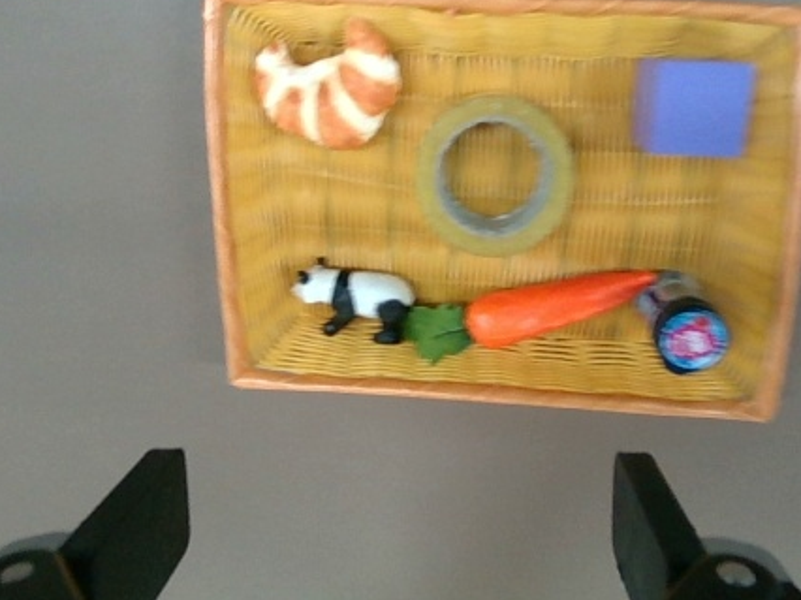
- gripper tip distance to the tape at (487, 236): 35.8 centimetres
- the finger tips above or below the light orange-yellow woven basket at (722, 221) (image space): Below
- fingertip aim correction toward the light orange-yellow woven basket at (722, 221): Right: 21.6 centimetres / up: 2.9 centimetres
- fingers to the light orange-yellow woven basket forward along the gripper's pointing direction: 38.1 centimetres
